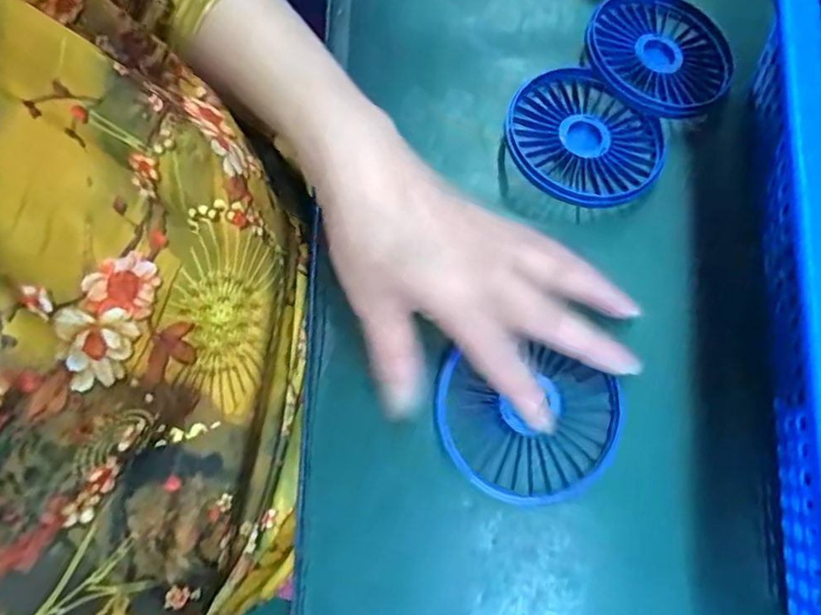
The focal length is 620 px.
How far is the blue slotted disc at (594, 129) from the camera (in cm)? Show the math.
Edges: (513, 96), (648, 190)
Actual span ≈ 9.1 cm
Span in pixels = √((648 − 513)² + (190 − 96)²) = 165 px
Distance from the camera = focal length × actual span ÷ span in pixels = 620 × 9.1 ÷ 165 = 34.2 cm
